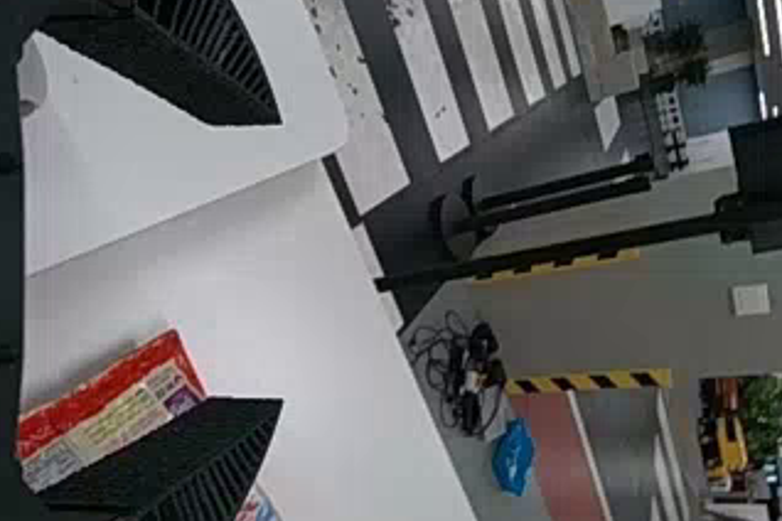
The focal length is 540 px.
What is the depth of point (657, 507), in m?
5.854
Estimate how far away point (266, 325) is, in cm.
51.0
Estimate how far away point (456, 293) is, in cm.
239.1
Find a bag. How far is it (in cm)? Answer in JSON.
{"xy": [515, 450], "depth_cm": 247.7}
